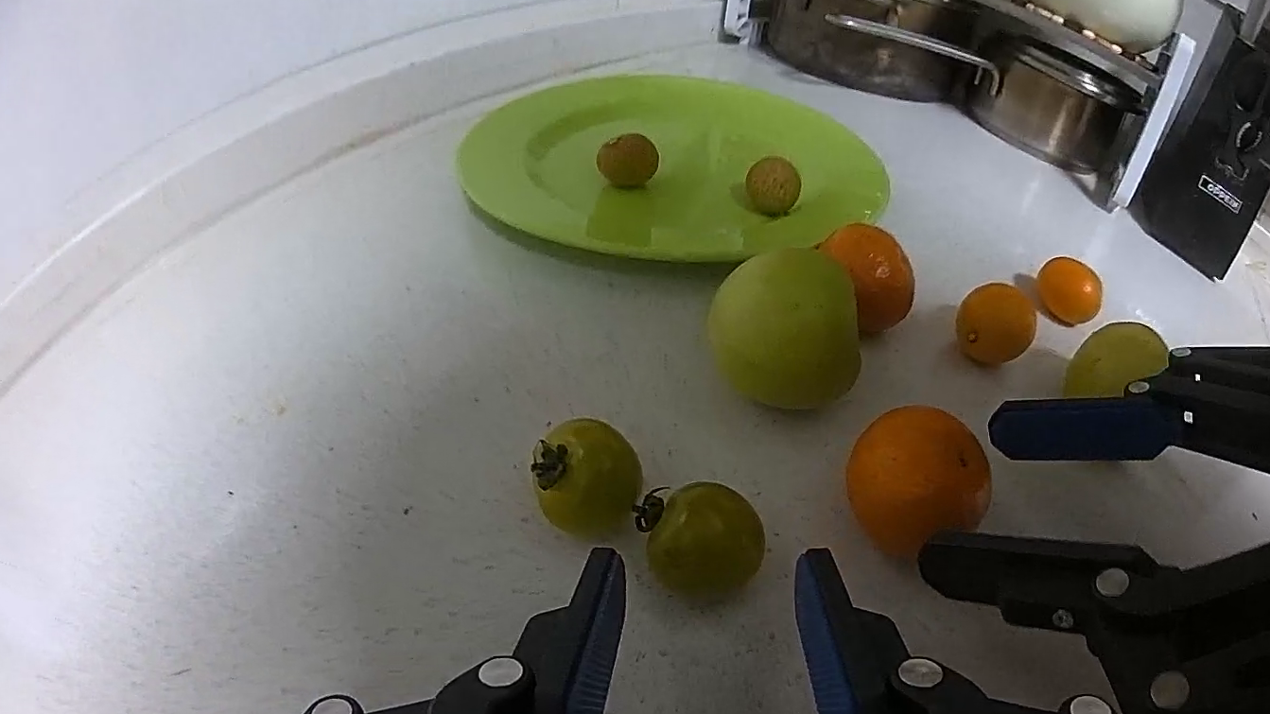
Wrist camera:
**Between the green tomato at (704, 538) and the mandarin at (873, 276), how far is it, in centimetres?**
11.6 cm

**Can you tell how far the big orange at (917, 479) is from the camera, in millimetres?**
135 mm

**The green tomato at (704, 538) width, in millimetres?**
27 mm

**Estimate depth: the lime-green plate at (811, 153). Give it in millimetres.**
302 mm

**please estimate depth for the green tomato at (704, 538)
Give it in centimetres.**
13.1 cm

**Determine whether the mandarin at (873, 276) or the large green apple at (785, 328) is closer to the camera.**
The large green apple

